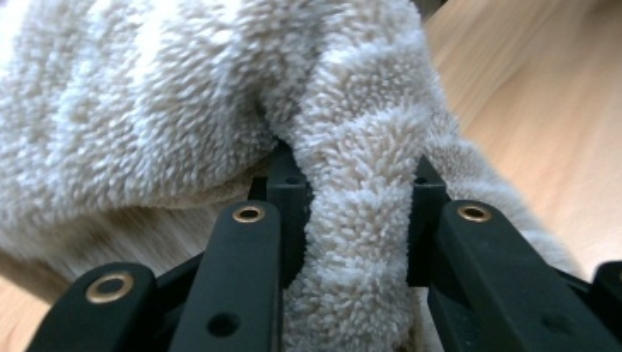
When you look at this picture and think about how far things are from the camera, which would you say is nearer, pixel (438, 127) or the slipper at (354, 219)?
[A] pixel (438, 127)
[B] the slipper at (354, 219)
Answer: [B]
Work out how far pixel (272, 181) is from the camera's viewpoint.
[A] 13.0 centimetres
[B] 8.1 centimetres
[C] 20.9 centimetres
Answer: [B]
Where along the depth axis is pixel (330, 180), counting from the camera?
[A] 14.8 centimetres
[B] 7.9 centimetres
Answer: [B]
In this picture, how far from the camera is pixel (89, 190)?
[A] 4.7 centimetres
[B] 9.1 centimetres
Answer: [B]
